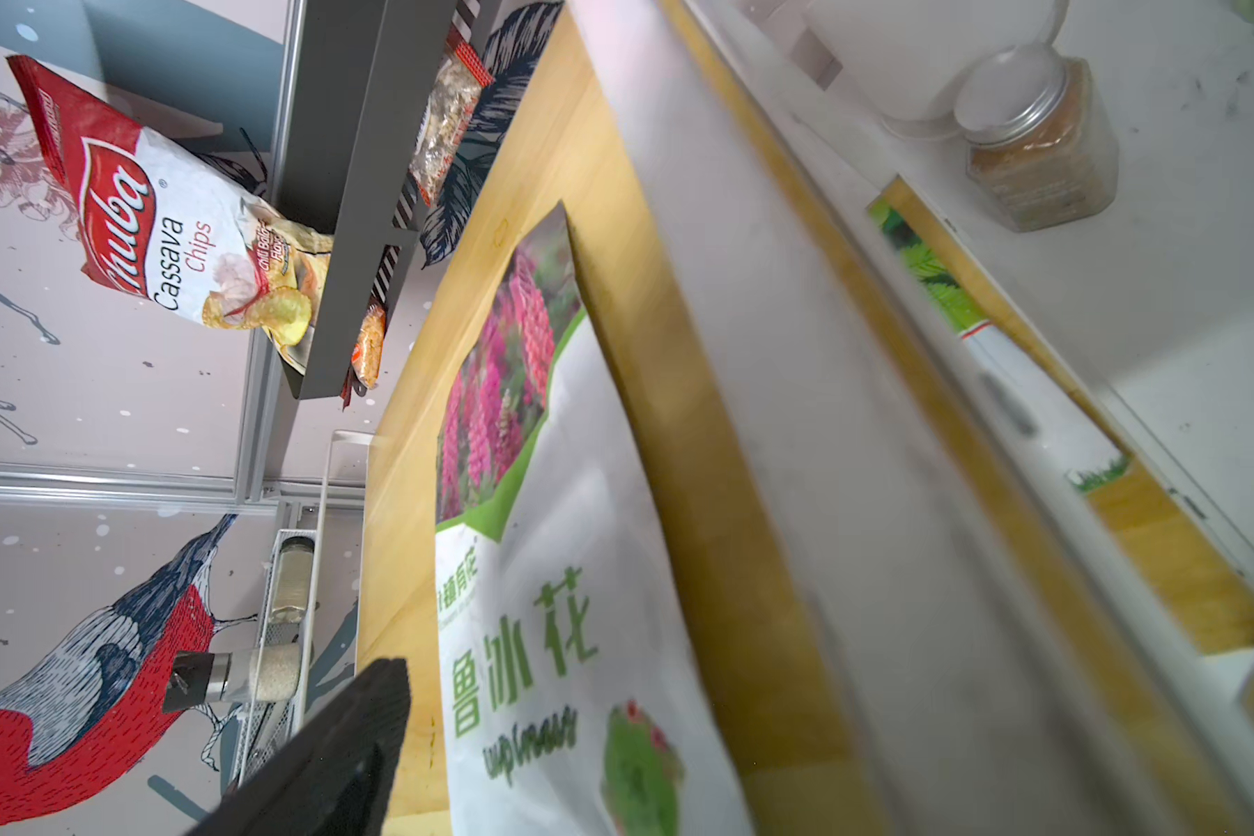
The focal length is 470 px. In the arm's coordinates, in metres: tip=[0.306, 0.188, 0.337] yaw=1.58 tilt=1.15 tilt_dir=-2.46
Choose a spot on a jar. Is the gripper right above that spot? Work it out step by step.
Jar: pixel (1040, 145)
Spot straight below the gripper: (598, 681)
Error right in the picture ≈ 0.066 m
Error up in the picture ≈ 0.218 m
Picture right, in the arm's axes = (cos(yaw), sin(yaw)) = (cos(1.58), sin(1.58)) = (-0.009, 1.000)
Picture up, in the arm's axes = (-sin(yaw), cos(yaw)) = (-1.000, -0.009)
Move = error right × picture right + error up × picture up = 0.066 × (-0.009, 1.000) + 0.218 × (-1.000, -0.009) = (-0.219, 0.064) m
Goal = tip + move = (0.306, 0.188) + (-0.219, 0.064) = (0.087, 0.252) m
Length of the move = √((-0.219)² + 0.064²) = 0.228 m
Lined up (within 0.02 m)? 0.228 ≥ 0.02, so no
